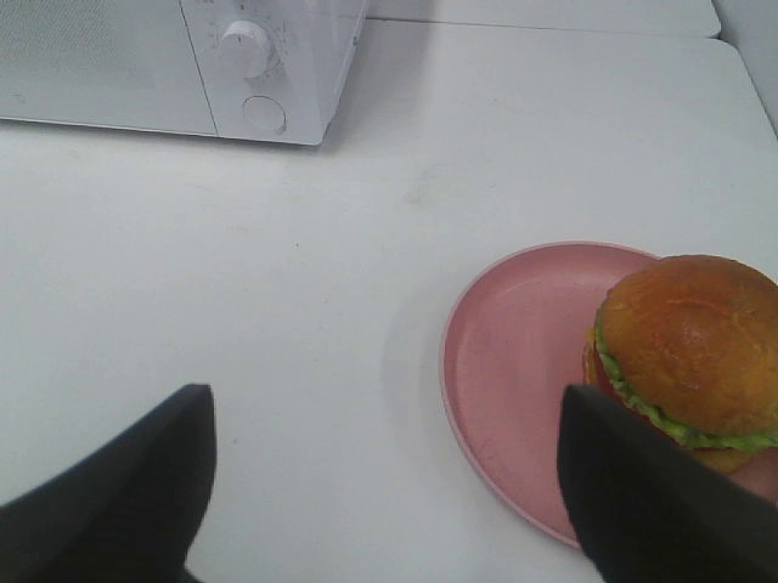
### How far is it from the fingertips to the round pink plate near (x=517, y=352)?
0.297 m

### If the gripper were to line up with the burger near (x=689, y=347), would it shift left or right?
Right

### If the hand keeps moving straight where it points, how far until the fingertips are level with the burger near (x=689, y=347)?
0.153 m

